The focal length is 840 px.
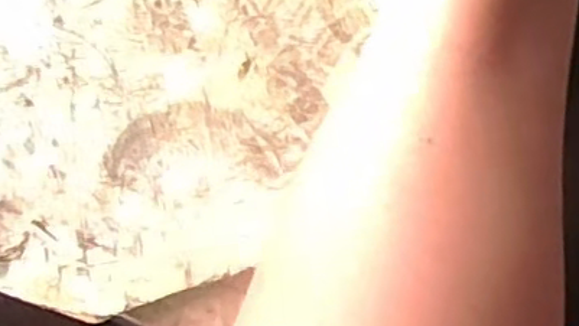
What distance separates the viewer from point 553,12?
0.22m

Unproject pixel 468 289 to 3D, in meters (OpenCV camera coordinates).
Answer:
(0.041, 0.028, 0.194)

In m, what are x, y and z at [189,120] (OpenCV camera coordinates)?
(-0.062, -0.027, 0.527)

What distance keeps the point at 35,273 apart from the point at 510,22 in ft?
1.35

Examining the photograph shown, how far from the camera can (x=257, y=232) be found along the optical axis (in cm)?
52.9

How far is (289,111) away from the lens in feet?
1.69

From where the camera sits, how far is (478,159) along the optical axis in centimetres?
19.9

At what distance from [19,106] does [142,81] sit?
0.08 metres

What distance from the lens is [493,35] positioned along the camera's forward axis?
0.21 meters

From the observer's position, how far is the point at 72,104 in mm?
533

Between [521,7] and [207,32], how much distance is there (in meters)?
0.33

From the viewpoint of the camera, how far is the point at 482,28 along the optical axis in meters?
0.20

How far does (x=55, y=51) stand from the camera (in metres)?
0.54

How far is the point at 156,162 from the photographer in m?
0.53

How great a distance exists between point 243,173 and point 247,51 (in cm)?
7.6

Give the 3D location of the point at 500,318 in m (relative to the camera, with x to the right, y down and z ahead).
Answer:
(0.048, 0.035, 0.197)
